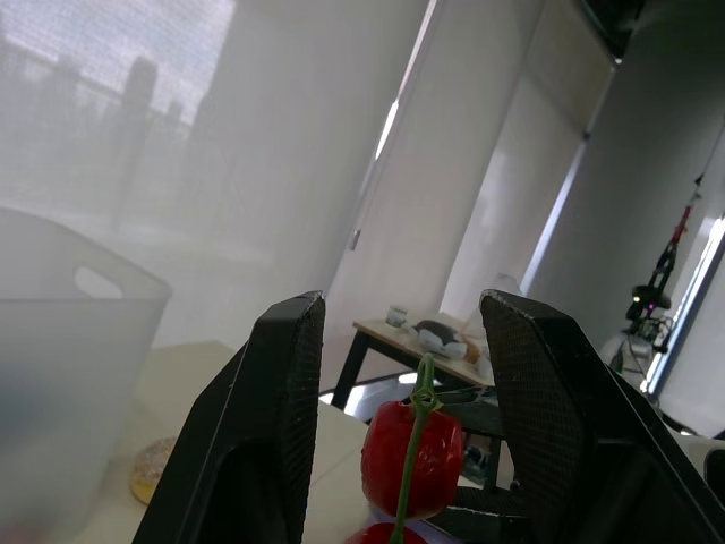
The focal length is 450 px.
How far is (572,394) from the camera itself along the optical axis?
2.42 inches

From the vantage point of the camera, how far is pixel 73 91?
0.66 m

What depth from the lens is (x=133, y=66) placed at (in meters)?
0.72

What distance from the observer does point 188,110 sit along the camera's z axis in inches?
32.37

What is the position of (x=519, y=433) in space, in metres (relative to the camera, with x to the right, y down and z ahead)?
(0.027, 0.028, 0.076)

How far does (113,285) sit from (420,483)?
0.41 m

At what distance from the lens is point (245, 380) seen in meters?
0.07

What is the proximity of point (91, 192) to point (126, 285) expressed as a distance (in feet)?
1.34

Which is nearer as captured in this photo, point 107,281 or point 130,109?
point 107,281

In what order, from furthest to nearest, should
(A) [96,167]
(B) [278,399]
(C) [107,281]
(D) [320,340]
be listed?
(A) [96,167] → (C) [107,281] → (D) [320,340] → (B) [278,399]

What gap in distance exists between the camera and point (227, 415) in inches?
2.37

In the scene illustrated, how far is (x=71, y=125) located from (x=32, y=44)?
4.42 inches

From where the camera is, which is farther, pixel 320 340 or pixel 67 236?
pixel 67 236

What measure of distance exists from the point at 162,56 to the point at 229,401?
33.68 inches

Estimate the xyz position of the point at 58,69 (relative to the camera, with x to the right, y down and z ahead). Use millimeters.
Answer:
(-441, -294, 637)

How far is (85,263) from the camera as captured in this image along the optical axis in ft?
1.44

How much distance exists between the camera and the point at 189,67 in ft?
2.62

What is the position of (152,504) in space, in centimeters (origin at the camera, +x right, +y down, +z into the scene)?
(-2.6, 2.9, 5.5)

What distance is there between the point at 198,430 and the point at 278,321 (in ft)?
0.07

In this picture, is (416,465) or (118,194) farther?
(118,194)

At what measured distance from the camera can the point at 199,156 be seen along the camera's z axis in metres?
0.87

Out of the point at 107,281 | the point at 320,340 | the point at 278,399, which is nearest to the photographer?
the point at 278,399
